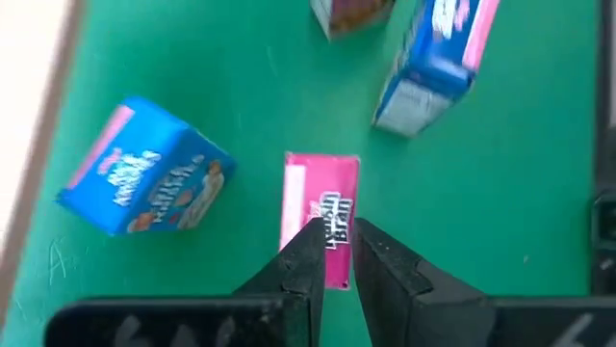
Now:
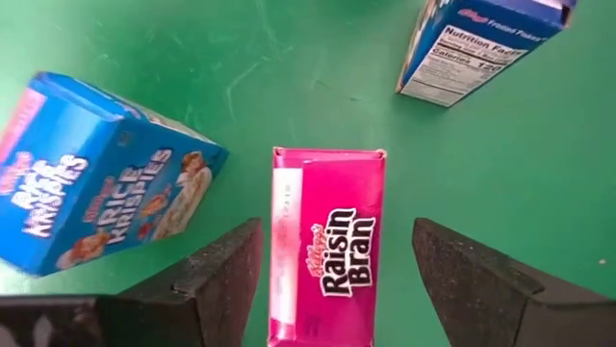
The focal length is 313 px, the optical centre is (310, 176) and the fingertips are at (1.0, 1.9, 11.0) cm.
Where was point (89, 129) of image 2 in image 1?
[163, 134]
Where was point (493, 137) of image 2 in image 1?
[444, 162]
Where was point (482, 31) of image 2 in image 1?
[423, 86]
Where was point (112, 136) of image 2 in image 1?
[179, 139]
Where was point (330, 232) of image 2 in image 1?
[322, 206]
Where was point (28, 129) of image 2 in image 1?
[120, 132]
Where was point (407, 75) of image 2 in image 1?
[379, 112]
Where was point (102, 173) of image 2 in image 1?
[165, 165]
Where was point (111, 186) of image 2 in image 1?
[165, 176]
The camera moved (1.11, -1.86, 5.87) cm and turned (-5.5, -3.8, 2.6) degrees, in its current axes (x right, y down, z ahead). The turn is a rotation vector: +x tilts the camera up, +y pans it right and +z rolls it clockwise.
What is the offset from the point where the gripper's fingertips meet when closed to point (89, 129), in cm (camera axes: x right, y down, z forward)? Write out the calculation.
Same point in image 1: (163, 134)
Lens distortion: small
With the camera's turn undone = (163, 134) rotated by (5.5, 3.8, -2.6) degrees = (183, 111)
Shift in x = 183 − 89 = 94 px
Pixels from centre = 183 − 310 = -127 px
Depth = (focal length × move right − pixels from centre × move ahead) / shift = (313 × 1.11 − (-127) × 5.87) / 94 = (347.43 − (-745.49)) / 94 = 1092.92 / 94 = 11.6 cm
Right of the camera = (x − centre x) × depth / focal length = (89 − 310) × 11.6 / 313 = -8.2 cm
Down from the camera = (y − centre y) × depth / focal length = (129 − 176) × 11.6 / 313 = -1.7 cm
From the fingertips = (right, down, depth) − fingertips = (-8.2, -1.7, 11.6) − (1.0, 1.9, 11.0) = (-9.2, -3.6, 0.6) cm
Is that point where the fingertips would close? no
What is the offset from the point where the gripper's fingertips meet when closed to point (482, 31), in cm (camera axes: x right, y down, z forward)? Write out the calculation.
Same point in image 1: (423, 86)
Lens distortion: small
With the camera's turn undone = (423, 86) rotated by (5.5, 3.8, -2.6) degrees = (446, 44)
Shift in x = 446 − 482 = -36 px
Pixels from centre = 446 − 310 = 136 px
Depth = (focal length × move right − pixels from centre × move ahead) / shift = (313 × 1.11 − 136 × 5.87) / (-36) = (347.43 − 798.32) / (-36) = -450.89 / (-36) = 12.5 cm
Right of the camera ≈ 7.0 cm
Down from the camera ≈ -5.9 cm
From the fingertips = (right, down, depth) − fingertips = (7.0, -5.9, 12.5) − (1.0, 1.9, 11.0) = (6.0, -7.8, 1.5) cm
Is that point where the fingertips would close? no
